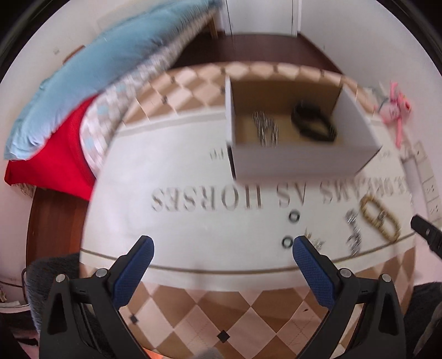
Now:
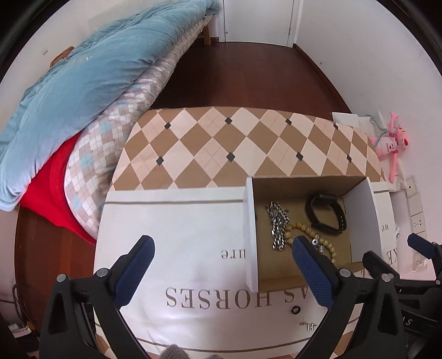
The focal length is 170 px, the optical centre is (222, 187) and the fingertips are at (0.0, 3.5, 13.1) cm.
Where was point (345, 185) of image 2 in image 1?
[325, 95]
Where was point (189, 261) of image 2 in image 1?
[178, 164]
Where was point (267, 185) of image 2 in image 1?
[248, 93]
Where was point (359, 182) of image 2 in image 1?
[339, 94]
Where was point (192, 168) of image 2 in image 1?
[189, 99]
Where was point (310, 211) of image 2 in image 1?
[295, 116]
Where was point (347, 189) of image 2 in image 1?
[332, 103]
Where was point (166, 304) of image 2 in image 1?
[152, 208]
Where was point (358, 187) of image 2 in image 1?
[339, 98]
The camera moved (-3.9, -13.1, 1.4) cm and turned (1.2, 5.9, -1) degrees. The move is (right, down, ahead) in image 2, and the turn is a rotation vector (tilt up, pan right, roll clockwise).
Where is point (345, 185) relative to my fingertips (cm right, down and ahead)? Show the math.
In image 1: (325, 95)
Lens distortion: too large to triangulate
Estimated depth ≈ 19.7 cm
Right of the camera ≈ 17.7 cm
Down from the camera ≈ -0.3 cm
From the fingertips = (right, down, depth) - fingertips = (17.7, -0.3, 19.7) - (0.0, 3.5, 13.1) = (17.7, -3.8, 6.6) cm
Between the fingers? no
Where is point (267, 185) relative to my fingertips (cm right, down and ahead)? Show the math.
In image 1: (248, 93)
Lens distortion: too large to triangulate
Estimated depth ≈ 19.4 cm
Right of the camera ≈ 5.3 cm
Down from the camera ≈ -0.3 cm
From the fingertips = (right, down, depth) - fingertips = (5.3, -0.3, 19.4) - (0.0, 3.5, 13.1) = (5.3, -3.8, 6.3) cm
Between the fingers? no
